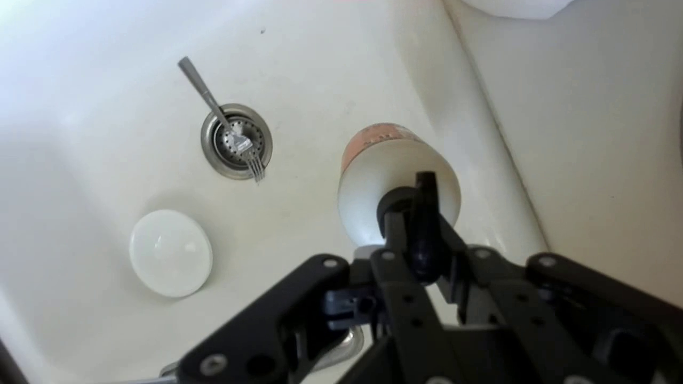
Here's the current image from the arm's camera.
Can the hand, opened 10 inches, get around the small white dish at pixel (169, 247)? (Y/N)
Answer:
Y
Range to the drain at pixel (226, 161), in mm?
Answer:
599 millimetres
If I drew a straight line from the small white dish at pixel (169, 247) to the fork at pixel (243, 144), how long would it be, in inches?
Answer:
7.7 inches
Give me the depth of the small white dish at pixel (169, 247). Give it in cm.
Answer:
60.2 centimetres
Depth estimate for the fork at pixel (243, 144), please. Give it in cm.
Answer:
58.6 centimetres
